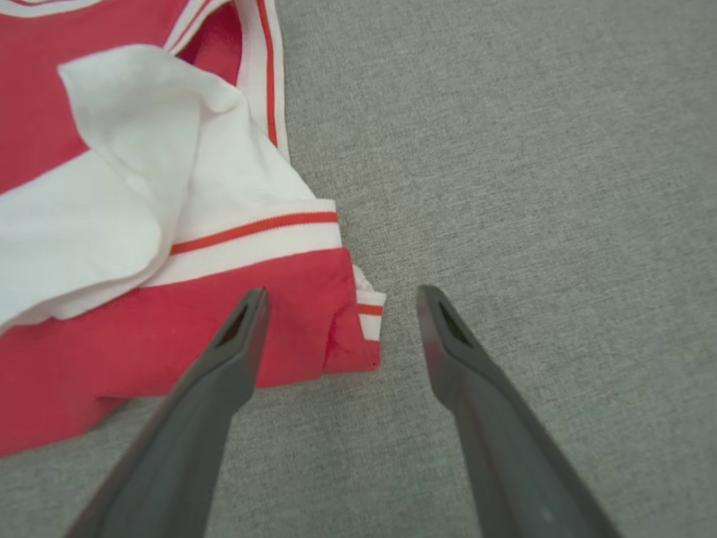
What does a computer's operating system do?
It manages the computer's hardware and lets other programs run on it.
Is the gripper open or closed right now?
The gripper is open, with a wide gap between its two fingers.
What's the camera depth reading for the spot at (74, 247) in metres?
The distance between the camera and the spot at (74, 247) comes out to 0.109m.
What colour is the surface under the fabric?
The surface is grey.
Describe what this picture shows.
A red and white piece of clothing with striped trim lies crumpled on a grey surface, with two dark gripper fingers reaching in from the bottom of the view.
